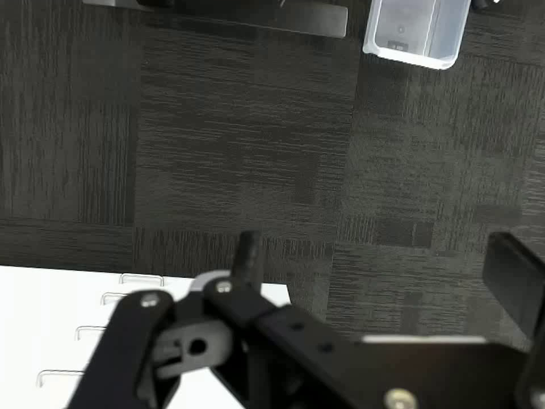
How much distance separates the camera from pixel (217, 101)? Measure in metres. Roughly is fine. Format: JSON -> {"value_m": 1.2}
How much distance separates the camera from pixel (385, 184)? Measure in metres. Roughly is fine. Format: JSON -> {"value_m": 1.3}
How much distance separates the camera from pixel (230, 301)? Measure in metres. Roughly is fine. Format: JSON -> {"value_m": 0.1}
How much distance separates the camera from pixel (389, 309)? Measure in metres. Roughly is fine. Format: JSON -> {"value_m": 1.4}
